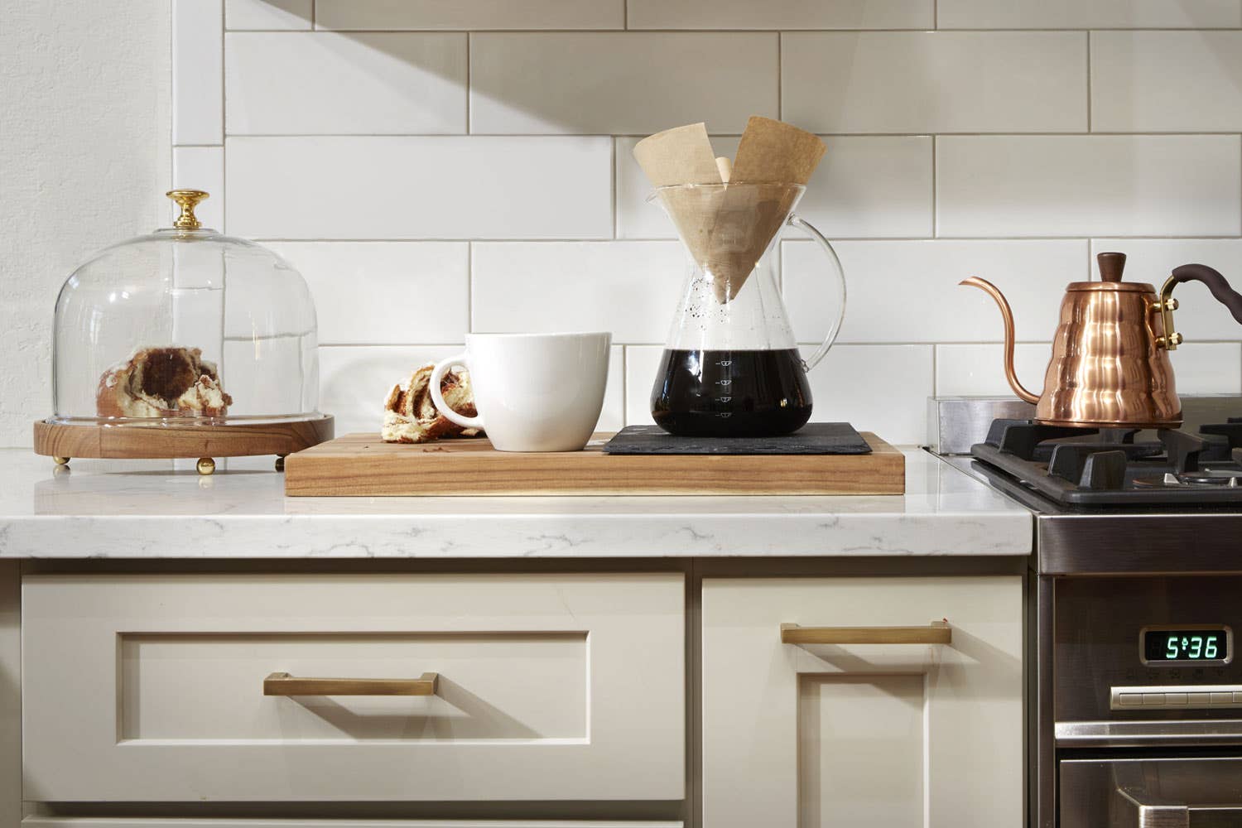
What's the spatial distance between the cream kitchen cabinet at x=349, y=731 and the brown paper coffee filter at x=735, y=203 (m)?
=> 0.56 m
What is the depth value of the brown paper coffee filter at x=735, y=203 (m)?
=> 1.35 m
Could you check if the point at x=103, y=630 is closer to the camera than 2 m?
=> yes
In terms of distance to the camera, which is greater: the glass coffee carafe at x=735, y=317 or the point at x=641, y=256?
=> the point at x=641, y=256
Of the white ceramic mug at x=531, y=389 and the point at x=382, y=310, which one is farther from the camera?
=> the point at x=382, y=310
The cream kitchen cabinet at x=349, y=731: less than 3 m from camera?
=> yes
